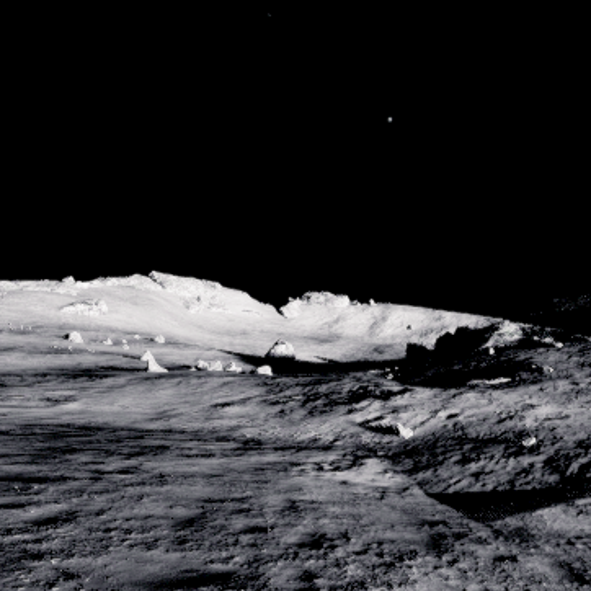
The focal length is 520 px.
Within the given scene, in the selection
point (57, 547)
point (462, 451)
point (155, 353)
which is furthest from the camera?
point (155, 353)

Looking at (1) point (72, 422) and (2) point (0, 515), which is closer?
(2) point (0, 515)

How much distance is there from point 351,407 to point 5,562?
20965mm

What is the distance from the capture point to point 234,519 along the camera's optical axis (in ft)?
27.8

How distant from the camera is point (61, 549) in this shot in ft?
20.7

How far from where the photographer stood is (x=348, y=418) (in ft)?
77.0

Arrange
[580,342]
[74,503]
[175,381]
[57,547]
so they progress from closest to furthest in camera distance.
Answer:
[57,547]
[74,503]
[175,381]
[580,342]

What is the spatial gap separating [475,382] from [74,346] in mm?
51140

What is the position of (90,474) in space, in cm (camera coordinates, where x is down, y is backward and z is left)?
(397, -1076, 451)

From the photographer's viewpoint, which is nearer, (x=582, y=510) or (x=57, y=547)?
(x=57, y=547)

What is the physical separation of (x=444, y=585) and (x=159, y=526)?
4347 millimetres

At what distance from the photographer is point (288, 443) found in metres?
19.5

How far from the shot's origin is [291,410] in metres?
25.2

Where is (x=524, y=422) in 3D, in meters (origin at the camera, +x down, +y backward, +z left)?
(5.61, -22.28, -9.81)

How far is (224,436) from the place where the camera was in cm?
1967

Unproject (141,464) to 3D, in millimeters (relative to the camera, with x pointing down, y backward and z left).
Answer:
(4314, -12459, 3904)

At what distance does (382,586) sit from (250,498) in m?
4.49

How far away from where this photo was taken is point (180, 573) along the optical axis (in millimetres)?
5861

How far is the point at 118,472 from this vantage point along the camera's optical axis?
11.2 m

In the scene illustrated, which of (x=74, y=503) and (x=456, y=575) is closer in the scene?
(x=456, y=575)

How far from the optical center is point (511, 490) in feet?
47.4

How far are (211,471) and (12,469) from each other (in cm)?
459

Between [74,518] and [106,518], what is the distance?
19.6 inches
